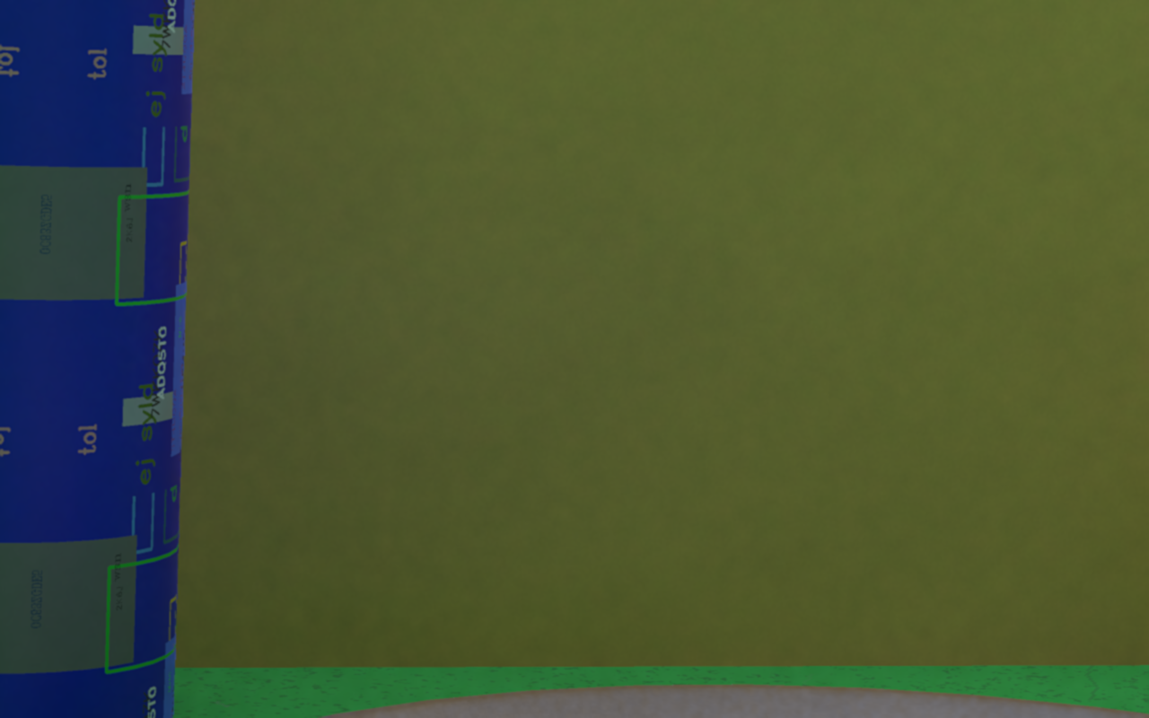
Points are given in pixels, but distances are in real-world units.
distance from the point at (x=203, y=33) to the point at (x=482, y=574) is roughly 10.4 cm
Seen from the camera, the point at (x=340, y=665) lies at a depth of 54.4 cm.
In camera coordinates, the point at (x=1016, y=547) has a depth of 56.8 cm.
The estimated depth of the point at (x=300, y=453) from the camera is 53.9 cm.
